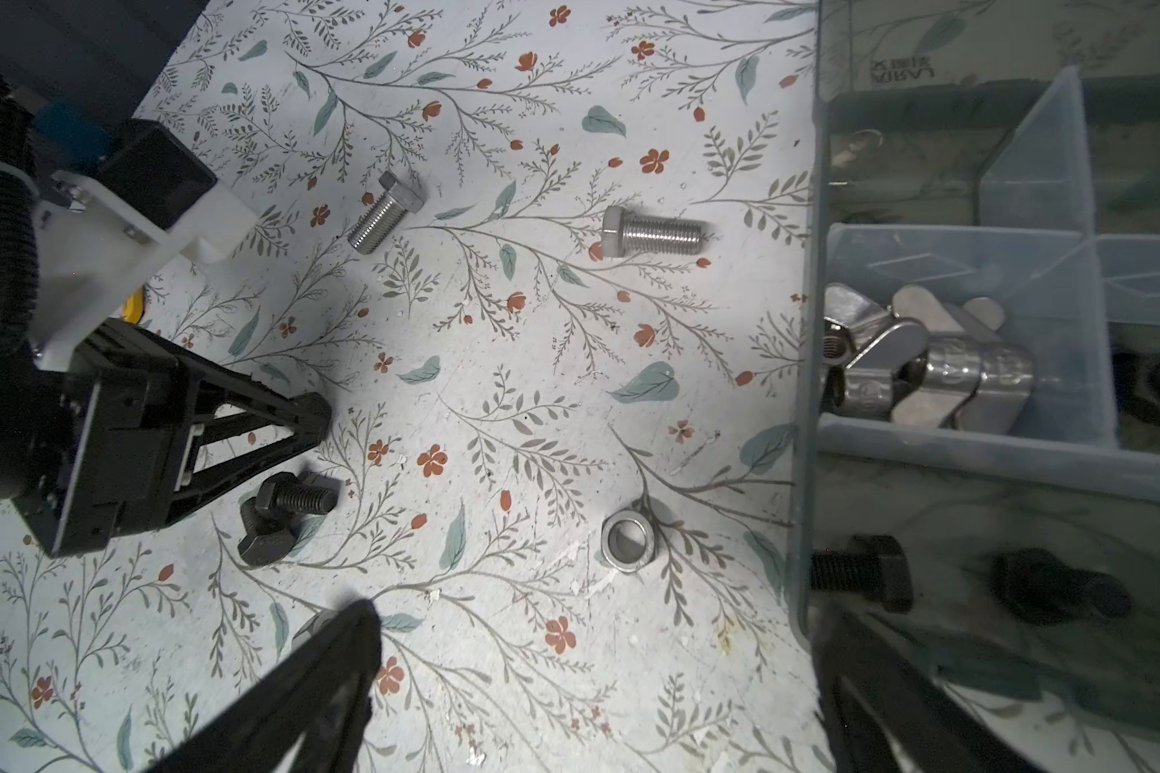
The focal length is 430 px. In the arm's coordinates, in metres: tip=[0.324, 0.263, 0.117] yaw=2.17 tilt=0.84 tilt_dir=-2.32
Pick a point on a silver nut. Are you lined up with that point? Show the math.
Silver nut: pixel (629, 542)
Spot straight below the gripper: (650, 582)
Offset right in the picture ≈ -0.007 m
Offset up in the picture ≈ 0.016 m
Picture right, in the arm's axes = (cos(yaw), sin(yaw)) = (cos(2.17), sin(2.17)) = (-0.564, 0.826)
Picture up, in the arm's axes = (-sin(yaw), cos(yaw)) = (-0.826, -0.564)
Move = offset right × picture right + offset up × picture up = -0.007 × (-0.564, 0.826) + 0.016 × (-0.826, -0.564) = (-0.009, -0.015) m
New position = tip + move = (0.324, 0.263) + (-0.009, -0.015) = (0.315, 0.248) m
Length of the move = √((-0.009)² + (-0.015)²) = 0.017 m
Lined up (within 0.02 m)? 0.017 < 0.02, so yes
